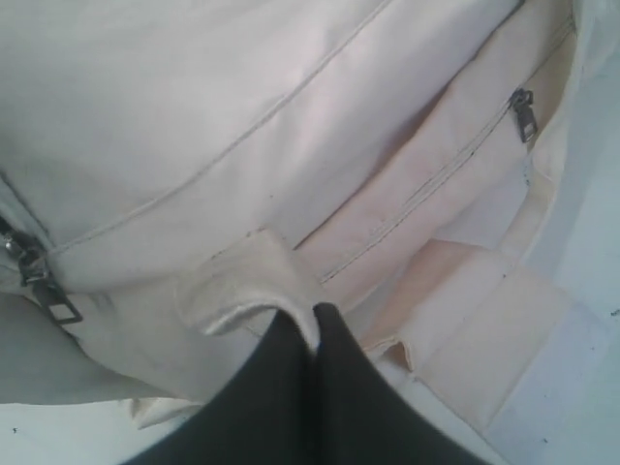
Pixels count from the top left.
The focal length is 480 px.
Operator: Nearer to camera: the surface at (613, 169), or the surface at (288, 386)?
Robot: That would be the surface at (288, 386).
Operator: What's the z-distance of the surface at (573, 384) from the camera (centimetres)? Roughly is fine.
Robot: Estimated at 31 cm.
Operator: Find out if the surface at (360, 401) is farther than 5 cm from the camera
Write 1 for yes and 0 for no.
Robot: 1
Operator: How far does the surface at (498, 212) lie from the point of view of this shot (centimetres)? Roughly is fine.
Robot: 34 cm or so.
